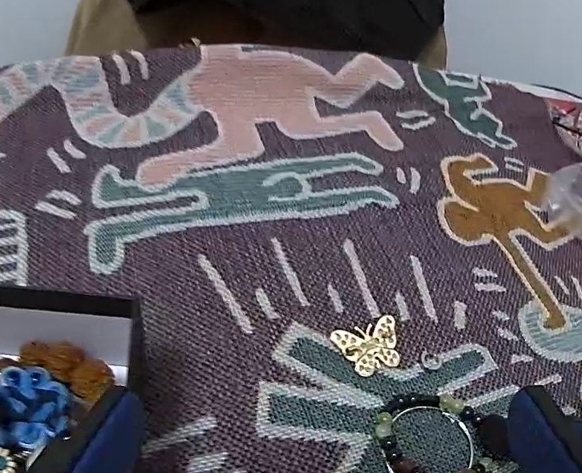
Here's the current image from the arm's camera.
Check which of the spot at (467, 287) and the spot at (308, 374) is farther from the camera. Reply in plain English.

The spot at (467, 287) is more distant.

Report the depth value at the spot at (315, 288). Reply in plain English.

I'd estimate 292 mm.

For the spot at (524, 417) and the spot at (495, 430), which is farther from the camera? Reply in plain English.

the spot at (495, 430)

How do the spot at (121, 15) and the spot at (12, 173) compare, which is closer to the camera? Reply in plain English.

The spot at (12, 173) is closest.

Measure how far the spot at (12, 173) and the spot at (467, 287) are from each other. Reply in plain English.

That's roughly 329 mm.

